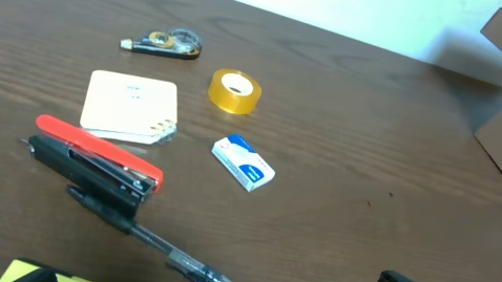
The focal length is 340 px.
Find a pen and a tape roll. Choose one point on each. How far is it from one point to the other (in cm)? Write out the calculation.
Pen: at (209, 281), depth ~ 22.7 cm
Tape roll: at (235, 90), depth ~ 36.2 cm
Difference in the image plane ~ 16.0 cm
Depth difference = 36.2 - 22.7 = 13.5 cm
Straight-line distance = sqrt(difference in the image plane**2 + depth difference**2) = sqrt(16.0**2 + 13.5**2) = 20.9 cm
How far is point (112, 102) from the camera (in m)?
0.299
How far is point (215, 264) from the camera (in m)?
0.244
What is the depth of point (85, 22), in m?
0.389
